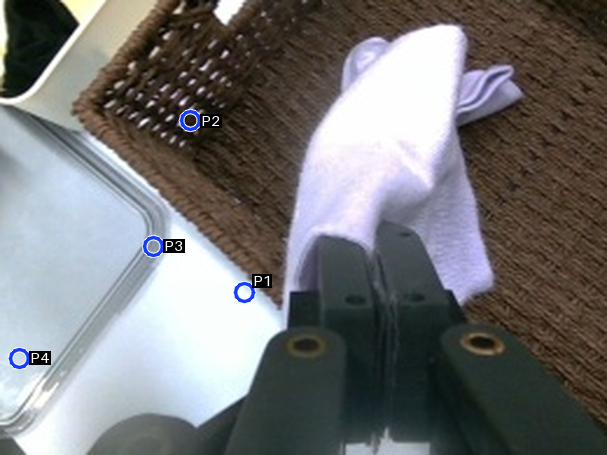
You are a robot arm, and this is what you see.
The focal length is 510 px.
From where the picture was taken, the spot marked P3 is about 0.37 m away.
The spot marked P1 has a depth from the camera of 0.35 m.
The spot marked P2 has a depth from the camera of 0.33 m.
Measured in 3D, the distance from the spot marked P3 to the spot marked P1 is 0.08 m.
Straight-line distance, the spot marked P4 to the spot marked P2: 0.22 m.
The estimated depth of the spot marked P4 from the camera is 0.38 m.
